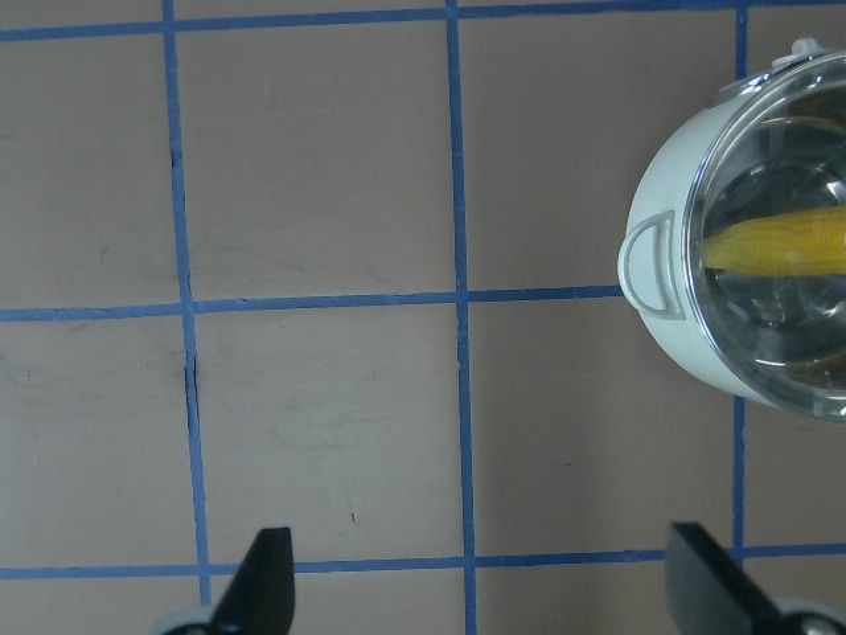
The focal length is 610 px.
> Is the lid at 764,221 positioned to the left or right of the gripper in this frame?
right
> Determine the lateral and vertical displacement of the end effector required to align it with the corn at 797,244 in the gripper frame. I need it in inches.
9.9 inches right, 3.2 inches up
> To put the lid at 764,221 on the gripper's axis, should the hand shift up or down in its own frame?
up
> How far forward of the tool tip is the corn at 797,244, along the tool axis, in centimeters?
28.4 centimeters
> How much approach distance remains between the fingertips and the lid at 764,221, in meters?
0.295 meters
